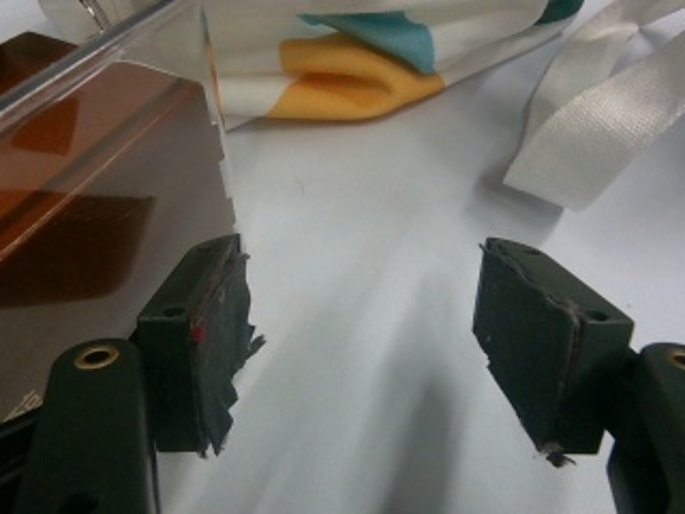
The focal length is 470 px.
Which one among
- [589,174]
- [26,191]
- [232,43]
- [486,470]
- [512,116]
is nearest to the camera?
[26,191]

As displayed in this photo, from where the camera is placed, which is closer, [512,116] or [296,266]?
[296,266]

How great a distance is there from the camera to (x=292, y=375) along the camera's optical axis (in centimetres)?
11.9

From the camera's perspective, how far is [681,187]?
17.0cm

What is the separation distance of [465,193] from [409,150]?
1.07 inches

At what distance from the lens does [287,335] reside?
0.412 feet

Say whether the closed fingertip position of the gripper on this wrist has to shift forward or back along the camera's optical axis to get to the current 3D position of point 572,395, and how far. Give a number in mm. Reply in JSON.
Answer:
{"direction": "back", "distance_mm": 44}

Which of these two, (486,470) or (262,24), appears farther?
(262,24)

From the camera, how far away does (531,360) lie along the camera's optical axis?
7.7 cm

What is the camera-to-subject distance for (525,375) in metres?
0.080

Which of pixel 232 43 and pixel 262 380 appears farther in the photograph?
pixel 232 43

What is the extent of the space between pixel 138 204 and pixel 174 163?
0.045 feet

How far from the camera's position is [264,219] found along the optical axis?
0.491ft

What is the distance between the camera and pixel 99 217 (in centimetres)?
8.4

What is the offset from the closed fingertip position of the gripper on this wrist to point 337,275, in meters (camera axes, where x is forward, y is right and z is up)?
(0.025, -0.005, 0.002)

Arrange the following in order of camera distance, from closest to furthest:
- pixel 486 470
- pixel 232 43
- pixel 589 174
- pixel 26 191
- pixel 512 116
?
pixel 26 191 → pixel 486 470 → pixel 589 174 → pixel 232 43 → pixel 512 116

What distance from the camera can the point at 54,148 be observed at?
0.076 meters

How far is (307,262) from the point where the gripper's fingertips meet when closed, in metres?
0.031

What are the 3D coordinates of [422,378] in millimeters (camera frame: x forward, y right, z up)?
(121, 20, -31)

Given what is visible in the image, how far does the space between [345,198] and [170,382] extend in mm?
106

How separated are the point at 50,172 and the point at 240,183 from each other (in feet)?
0.283

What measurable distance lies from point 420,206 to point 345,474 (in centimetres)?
8.8

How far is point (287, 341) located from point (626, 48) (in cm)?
21.6

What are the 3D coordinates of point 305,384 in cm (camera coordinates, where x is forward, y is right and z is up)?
(11.8, -1.0, -3.2)

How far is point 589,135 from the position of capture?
12.3cm

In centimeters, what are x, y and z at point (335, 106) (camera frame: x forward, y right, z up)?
(16.9, -0.3, 5.5)

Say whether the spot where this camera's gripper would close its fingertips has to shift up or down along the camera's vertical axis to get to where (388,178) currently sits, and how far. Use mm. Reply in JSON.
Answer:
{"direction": "up", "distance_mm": 35}
